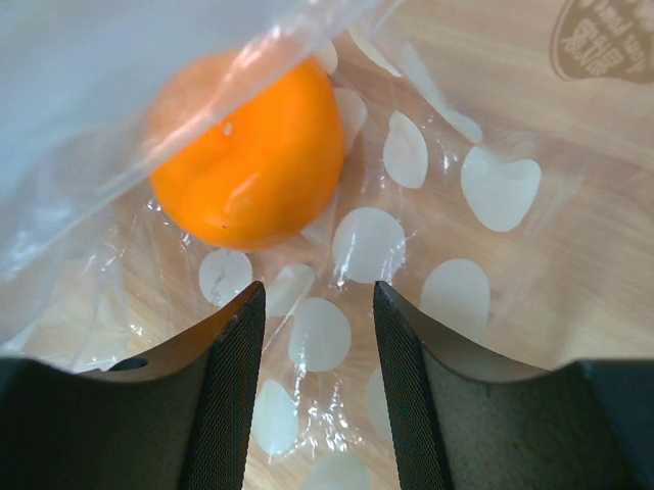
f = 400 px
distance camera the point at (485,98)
approx. 6.3 in
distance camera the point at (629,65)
approx. 5.7 in
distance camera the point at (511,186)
approx. 6.2 in
